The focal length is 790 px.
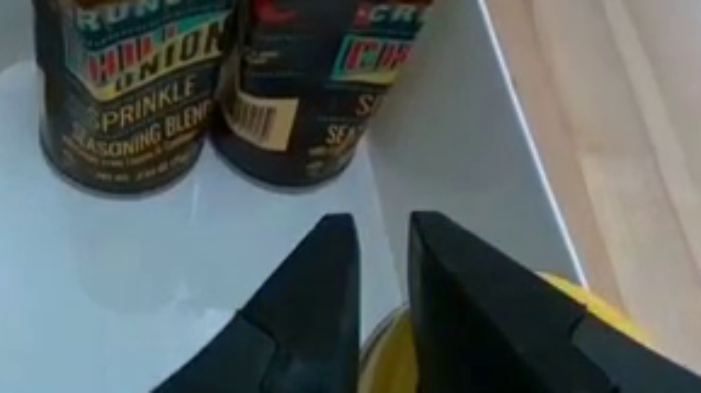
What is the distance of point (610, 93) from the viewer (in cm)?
31.1

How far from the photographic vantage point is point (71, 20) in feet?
0.553

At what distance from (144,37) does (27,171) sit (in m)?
0.073

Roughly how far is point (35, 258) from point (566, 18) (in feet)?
0.749

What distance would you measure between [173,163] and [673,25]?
0.230 metres

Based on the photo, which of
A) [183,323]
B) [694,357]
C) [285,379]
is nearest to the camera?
[285,379]

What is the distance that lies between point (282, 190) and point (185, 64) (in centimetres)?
6.0

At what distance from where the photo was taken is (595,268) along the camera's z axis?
267 millimetres

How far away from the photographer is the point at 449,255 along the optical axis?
0.301 feet

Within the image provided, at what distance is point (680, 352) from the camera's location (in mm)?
260

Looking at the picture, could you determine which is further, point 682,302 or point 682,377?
point 682,302

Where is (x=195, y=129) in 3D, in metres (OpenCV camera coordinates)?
(-0.045, -0.019, 0.225)

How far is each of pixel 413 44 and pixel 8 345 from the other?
13.1 cm

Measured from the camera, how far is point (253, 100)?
0.211 m

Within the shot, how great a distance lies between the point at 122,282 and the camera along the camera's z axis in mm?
218

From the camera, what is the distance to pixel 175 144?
0.725 ft

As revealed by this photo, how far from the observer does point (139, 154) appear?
213 millimetres

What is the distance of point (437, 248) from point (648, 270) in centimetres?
20.0

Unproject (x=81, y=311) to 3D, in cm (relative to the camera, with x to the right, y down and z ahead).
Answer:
(-7.3, 3.1, 21.1)

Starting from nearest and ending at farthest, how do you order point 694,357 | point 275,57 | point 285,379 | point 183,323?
point 285,379
point 275,57
point 183,323
point 694,357

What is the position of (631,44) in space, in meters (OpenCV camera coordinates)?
(0.115, -0.063, 0.329)

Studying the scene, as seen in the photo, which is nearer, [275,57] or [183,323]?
[275,57]

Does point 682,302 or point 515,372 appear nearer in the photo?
point 515,372
